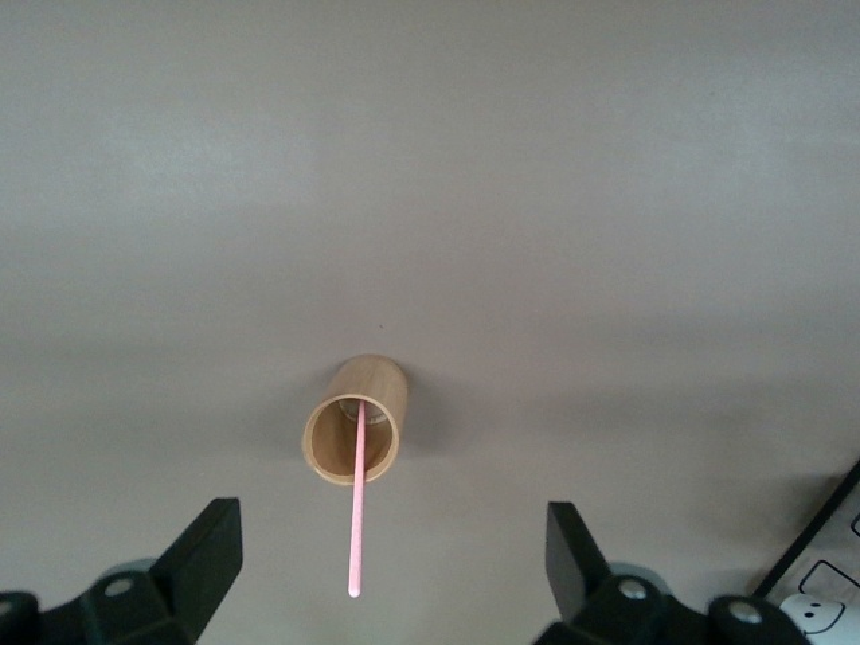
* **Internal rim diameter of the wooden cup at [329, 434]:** 7.4 centimetres
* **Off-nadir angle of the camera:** 11 degrees
